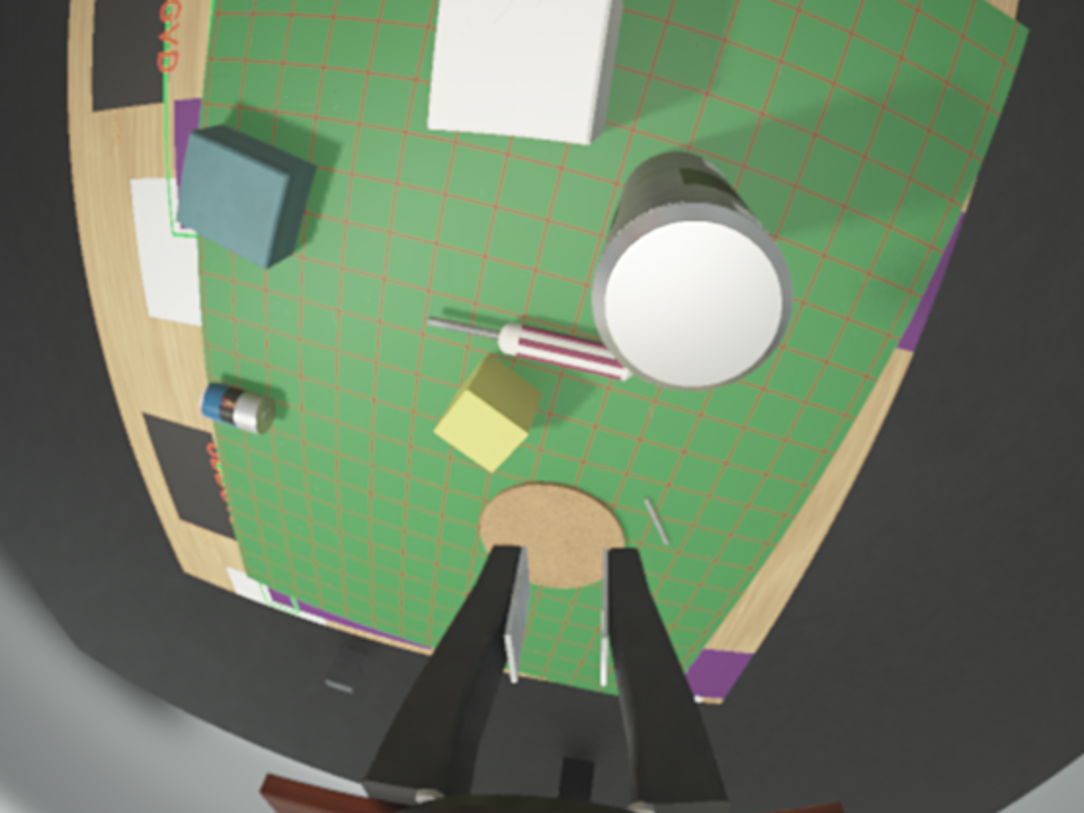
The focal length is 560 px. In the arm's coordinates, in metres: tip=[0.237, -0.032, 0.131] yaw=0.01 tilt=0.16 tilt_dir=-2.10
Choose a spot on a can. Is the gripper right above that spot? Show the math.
Can: pixel (688, 278)
Going straight down, the gripper lands at: (606, 351)
Error right in the image ≈ 0.029 m
Error up in the image ≈ 0.082 m
Image right, in the arm's axes = (cos(yaw), sin(yaw)) = (cos(0.01), sin(0.01)) = (1.000, 0.010)
Image up, in the arm's axes = (-sin(yaw), cos(yaw)) = (-0.010, 1.000)
Move = error right * image right + error up * image up = 0.029 * (1.000, 0.010) + 0.082 * (-0.010, 1.000) = (0.028, 0.082) m
Goal = tip + move = (0.237, -0.032) + (0.028, 0.082) = (0.265, 0.050) m
Length of the move = sqrt(0.028^2 + 0.082^2) = 0.087 m
Lined up (within 0.02 m)? 0.087 >= 0.02, so no
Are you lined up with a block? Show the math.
Block: pixel (491, 413)
Going straight down, the gripper lands at: (606, 351)
Error right in the image ≈ -0.054 m
Error up in the image ≈ -0.022 m
Image right, in the arm's axes = (cos(yaw), sin(yaw)) = (cos(0.01), sin(0.01)) = (1.000, 0.010)
Image up, in the arm's axes = (-sin(yaw), cos(yaw)) = (-0.010, 1.000)
Move = error right * image right + error up * image up = -0.054 * (1.000, 0.010) + (-0.022) * (-0.010, 1.000) = (-0.054, -0.023) m
Goal = tip + move = (0.237, -0.032) + (-0.054, -0.023) = (0.183, -0.055) m
Length of the move = sqrt((-0.054)^2 + (-0.023)^2) = 0.059 m
Lined up (within 0.02 m)? 0.059 >= 0.02, so no
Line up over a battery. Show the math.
Battery: pixel (237, 407)
Going straight down, the gripper lands at: (606, 351)
Error right in the image ≈ -0.239 m
Error up in the image ≈ -0.045 m
Image right, in the arm's axes = (cos(yaw), sin(yaw)) = (cos(0.01), sin(0.01)) = (1.000, 0.010)
Image up, in the arm's axes = (-sin(yaw), cos(yaw)) = (-0.010, 1.000)
Move = error right * image right + error up * image up = -0.239 * (1.000, 0.010) + (-0.045) * (-0.010, 1.000) = (-0.239, -0.047) m
Goal = tip + move = (0.237, -0.032) + (-0.239, -0.047) = (-0.002, -0.079) m
Length of the move = sqrt((-0.239)^2 + (-0.047)^2) = 0.244 m
Lined up before the move (within 0.02 m)? 0.244 >= 0.02, so no
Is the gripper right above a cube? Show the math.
Cube: pixel (524, 53)
Going straight down, the gripper lands at: (606, 351)
Error right in the image ≈ -0.028 m
Error up in the image ≈ 0.141 m
Image right, in the arm's axes = (cos(yaw), sin(yaw)) = (cos(0.01), sin(0.01)) = (1.000, 0.010)
Image up, in the arm's axes = (-sin(yaw), cos(yaw)) = (-0.010, 1.000)
Move = error right * image right + error up * image up = -0.028 * (1.000, 0.010) + 0.141 * (-0.010, 1.000) = (-0.029, 0.141) m
Goal = tip + move = (0.237, -0.032) + (-0.029, 0.141) = (0.208, 0.109) m
Length of the move = sqrt((-0.029)^2 + 0.141^2) = 0.144 m
Lined up (within 0.02 m)? 0.144 >= 0.02, so no
